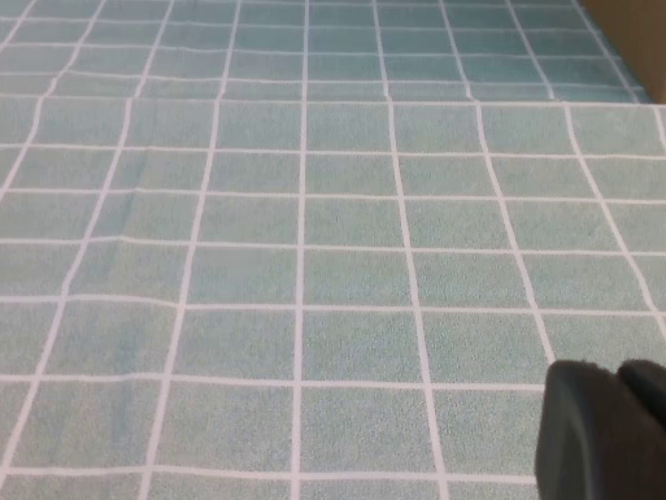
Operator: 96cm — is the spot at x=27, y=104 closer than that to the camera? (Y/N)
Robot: Y.
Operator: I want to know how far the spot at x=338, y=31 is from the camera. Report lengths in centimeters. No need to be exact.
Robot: 52cm.
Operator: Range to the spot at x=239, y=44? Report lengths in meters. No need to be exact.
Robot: 0.51m.
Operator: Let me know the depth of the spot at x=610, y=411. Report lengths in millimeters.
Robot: 99mm.
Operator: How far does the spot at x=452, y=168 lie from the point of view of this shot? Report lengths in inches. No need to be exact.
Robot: 16in.
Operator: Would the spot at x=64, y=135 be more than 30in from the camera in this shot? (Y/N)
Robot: N.
